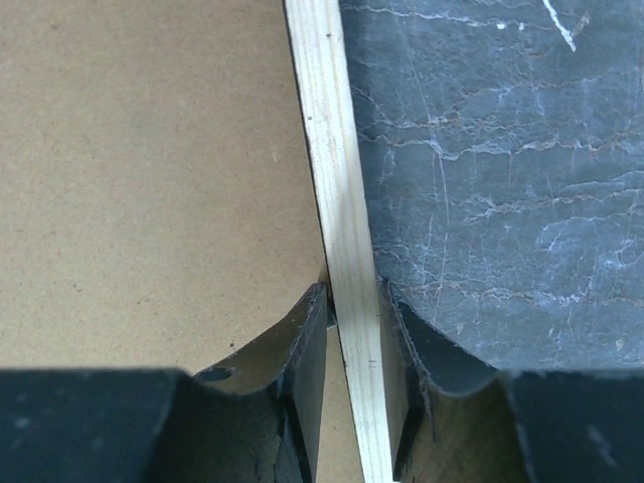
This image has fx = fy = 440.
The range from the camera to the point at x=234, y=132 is 15 centimeters.
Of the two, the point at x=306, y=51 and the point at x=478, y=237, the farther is the point at x=478, y=237.
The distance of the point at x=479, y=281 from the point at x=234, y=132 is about 11 centimeters.
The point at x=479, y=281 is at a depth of 17 centimeters.
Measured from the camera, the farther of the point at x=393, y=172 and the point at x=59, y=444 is the point at x=393, y=172.
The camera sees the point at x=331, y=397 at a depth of 18 centimeters.
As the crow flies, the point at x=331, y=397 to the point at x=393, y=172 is 9 centimeters.
